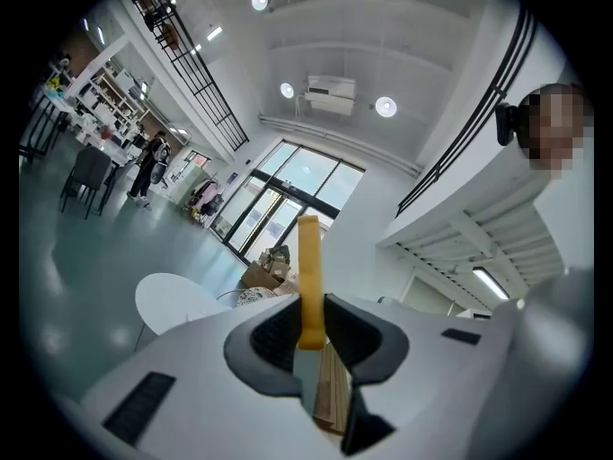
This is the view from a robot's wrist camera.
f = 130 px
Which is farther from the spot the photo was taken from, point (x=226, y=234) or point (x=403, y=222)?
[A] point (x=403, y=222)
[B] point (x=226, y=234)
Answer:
[B]
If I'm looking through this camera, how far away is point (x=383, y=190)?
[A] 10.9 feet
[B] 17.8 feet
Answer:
[A]
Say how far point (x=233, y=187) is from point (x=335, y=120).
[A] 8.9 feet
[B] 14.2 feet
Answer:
[B]
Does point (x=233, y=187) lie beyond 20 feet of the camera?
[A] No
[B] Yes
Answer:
[A]
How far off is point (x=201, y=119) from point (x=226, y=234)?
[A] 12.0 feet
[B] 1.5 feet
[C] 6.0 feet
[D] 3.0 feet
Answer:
[A]
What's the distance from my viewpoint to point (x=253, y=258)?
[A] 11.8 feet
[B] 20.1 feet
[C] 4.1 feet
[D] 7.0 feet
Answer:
[A]
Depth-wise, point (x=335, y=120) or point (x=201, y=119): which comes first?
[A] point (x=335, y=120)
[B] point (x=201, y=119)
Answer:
[B]
